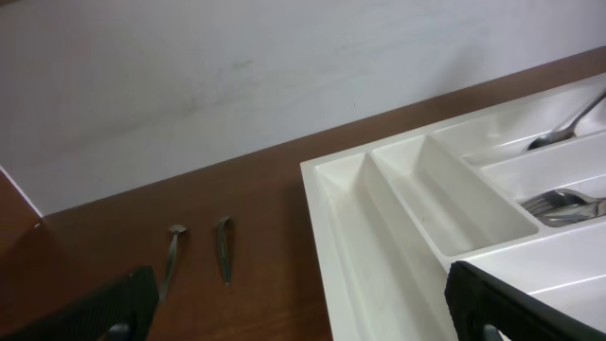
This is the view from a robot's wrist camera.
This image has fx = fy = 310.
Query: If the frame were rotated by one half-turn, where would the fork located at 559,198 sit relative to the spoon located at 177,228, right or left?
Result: left
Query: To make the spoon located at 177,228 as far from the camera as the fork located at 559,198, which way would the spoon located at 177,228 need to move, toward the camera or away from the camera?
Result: toward the camera
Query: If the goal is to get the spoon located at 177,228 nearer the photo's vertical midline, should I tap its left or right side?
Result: left
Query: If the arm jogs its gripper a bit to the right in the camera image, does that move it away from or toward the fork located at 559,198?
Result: toward
